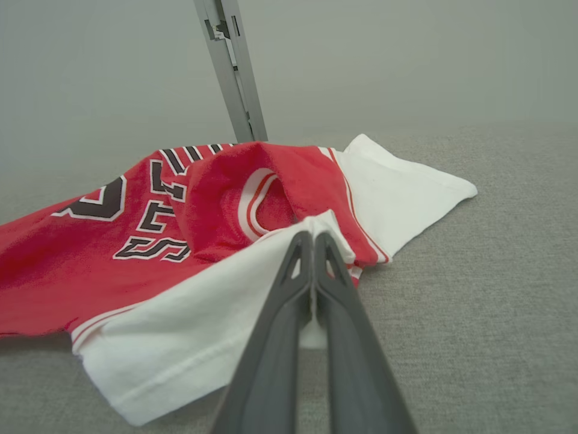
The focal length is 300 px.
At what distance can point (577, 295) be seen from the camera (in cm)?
16.0

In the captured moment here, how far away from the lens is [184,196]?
222mm

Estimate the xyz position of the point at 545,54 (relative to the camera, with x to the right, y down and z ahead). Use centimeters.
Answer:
(50.4, -31.9, 53.9)

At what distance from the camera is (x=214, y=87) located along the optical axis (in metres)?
0.655

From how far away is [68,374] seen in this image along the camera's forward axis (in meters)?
0.177

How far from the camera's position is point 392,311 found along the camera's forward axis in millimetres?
171

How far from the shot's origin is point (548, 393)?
12.8 cm

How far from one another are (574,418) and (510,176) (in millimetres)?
197

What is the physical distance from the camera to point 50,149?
2.607ft

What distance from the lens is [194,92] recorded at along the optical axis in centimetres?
66.6

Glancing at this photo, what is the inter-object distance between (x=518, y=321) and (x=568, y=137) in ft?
0.906

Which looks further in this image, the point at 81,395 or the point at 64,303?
the point at 64,303

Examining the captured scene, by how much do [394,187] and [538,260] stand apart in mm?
113

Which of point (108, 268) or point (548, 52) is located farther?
point (548, 52)

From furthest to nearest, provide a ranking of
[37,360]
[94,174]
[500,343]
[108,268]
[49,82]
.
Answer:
[49,82] → [94,174] → [108,268] → [37,360] → [500,343]

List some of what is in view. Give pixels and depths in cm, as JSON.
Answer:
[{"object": "garment", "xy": [170, 240], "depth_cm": 24.4}]

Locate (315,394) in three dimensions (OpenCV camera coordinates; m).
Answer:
(0.013, 0.087, 0.144)

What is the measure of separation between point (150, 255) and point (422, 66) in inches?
23.92
